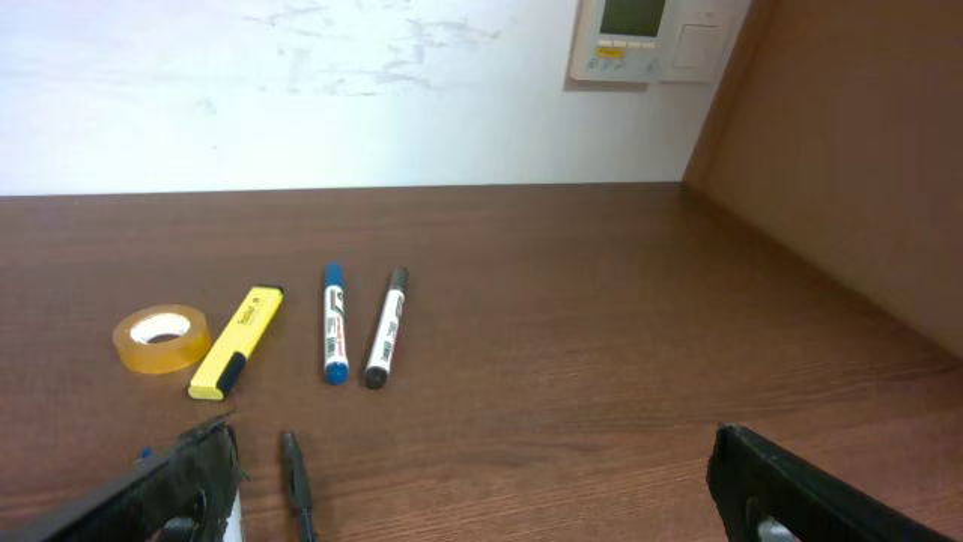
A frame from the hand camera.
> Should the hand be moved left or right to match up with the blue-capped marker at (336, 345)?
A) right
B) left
B
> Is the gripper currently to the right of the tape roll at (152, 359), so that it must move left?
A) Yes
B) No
A
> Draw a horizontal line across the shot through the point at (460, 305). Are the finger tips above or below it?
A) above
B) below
B
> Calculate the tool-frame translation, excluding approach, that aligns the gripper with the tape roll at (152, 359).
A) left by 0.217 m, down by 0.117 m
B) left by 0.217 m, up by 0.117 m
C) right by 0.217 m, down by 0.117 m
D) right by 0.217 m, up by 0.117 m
A
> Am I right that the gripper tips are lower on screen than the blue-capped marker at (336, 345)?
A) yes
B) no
A
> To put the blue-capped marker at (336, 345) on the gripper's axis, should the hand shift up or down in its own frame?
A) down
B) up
A
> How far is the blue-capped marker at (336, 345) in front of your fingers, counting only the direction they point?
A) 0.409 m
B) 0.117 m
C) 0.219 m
C
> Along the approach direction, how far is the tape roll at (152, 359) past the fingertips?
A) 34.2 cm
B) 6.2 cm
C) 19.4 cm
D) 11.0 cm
C
